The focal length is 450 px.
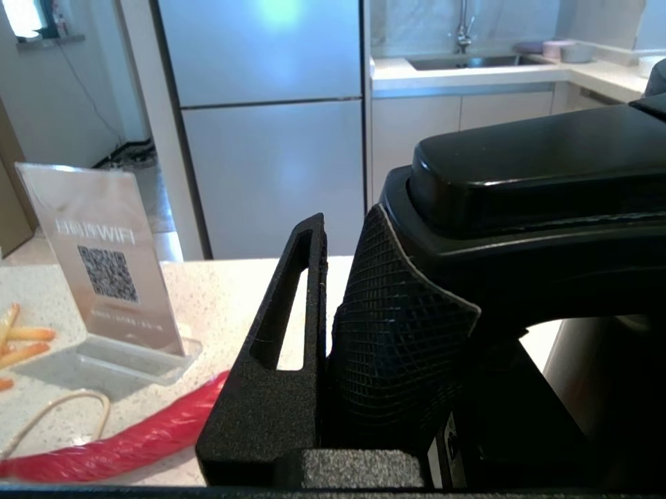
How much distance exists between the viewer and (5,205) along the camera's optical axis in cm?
238.9

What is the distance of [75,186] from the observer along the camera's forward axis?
302 millimetres

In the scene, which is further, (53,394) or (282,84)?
(282,84)

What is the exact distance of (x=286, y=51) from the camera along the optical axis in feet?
4.821

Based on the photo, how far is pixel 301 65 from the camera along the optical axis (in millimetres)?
1493

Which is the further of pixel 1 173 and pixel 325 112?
pixel 1 173

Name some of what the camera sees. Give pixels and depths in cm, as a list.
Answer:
- WiFi sign (102, 267): 33.4 cm

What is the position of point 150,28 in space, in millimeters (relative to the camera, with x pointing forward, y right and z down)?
(1453, -594, -717)

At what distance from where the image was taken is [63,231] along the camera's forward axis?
33.0 cm

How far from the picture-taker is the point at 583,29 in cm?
168.4

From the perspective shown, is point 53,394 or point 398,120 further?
point 398,120

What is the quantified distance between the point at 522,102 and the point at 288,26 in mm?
834

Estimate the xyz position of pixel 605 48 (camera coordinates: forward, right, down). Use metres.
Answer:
(1.499, 0.913, -0.672)

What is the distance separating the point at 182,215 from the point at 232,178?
0.884 ft

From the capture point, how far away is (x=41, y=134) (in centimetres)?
288.0

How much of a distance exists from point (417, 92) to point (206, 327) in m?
1.376

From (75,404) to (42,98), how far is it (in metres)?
3.301

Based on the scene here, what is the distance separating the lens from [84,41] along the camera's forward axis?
11.154ft
